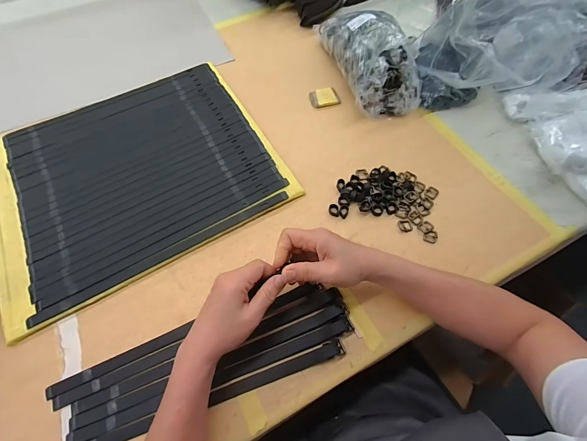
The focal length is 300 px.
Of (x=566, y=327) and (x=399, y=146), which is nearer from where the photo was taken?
(x=566, y=327)

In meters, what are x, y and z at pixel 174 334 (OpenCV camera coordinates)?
(-0.164, 0.157, 0.415)

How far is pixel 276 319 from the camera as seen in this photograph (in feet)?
1.387

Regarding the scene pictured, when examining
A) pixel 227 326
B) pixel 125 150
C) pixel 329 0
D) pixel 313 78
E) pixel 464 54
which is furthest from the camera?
pixel 329 0

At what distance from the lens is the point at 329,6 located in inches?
29.04

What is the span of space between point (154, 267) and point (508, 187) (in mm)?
601

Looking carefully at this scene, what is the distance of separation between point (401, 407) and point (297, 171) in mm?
430

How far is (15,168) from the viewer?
20.84 inches

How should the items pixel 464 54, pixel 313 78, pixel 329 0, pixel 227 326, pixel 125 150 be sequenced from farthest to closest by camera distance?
pixel 329 0 → pixel 313 78 → pixel 125 150 → pixel 464 54 → pixel 227 326

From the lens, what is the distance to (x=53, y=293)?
427 mm

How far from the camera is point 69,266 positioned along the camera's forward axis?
0.448 metres

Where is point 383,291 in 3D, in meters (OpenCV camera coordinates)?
(0.131, 0.104, 0.438)

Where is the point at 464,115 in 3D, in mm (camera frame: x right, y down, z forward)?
(346, -212, 608)

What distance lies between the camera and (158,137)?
568 mm

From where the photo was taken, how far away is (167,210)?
1.629ft

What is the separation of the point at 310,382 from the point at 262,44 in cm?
70.4

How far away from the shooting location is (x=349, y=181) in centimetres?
52.2

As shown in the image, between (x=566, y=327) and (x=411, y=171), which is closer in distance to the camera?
(x=566, y=327)

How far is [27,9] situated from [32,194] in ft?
1.981

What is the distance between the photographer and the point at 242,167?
0.531 metres

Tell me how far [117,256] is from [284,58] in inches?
21.31

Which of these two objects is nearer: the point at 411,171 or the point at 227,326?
the point at 227,326

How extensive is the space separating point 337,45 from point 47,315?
0.687 m
